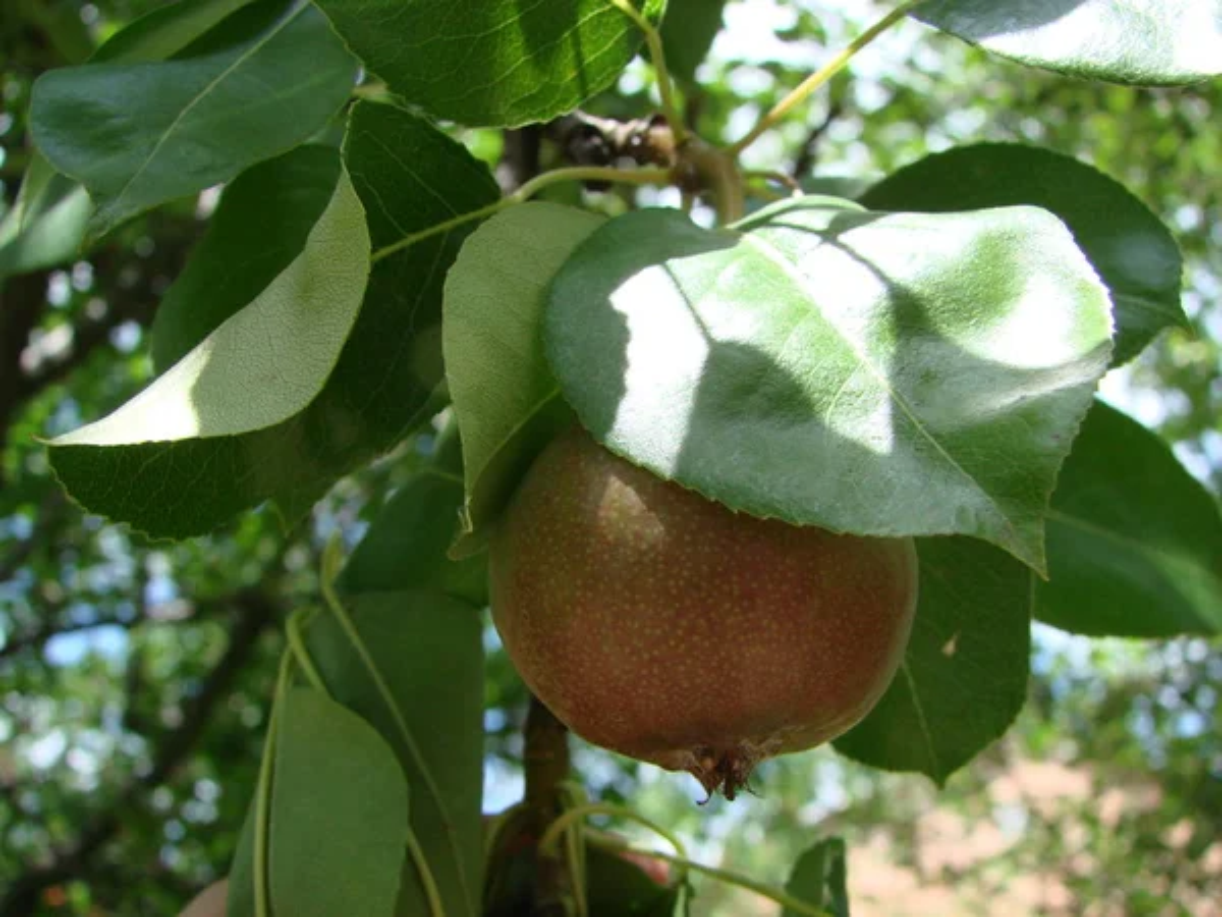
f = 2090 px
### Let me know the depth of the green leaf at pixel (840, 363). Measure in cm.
25 centimeters.

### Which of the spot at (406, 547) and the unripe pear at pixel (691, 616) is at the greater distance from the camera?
The spot at (406, 547).

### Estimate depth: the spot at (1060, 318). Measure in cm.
25 centimeters.

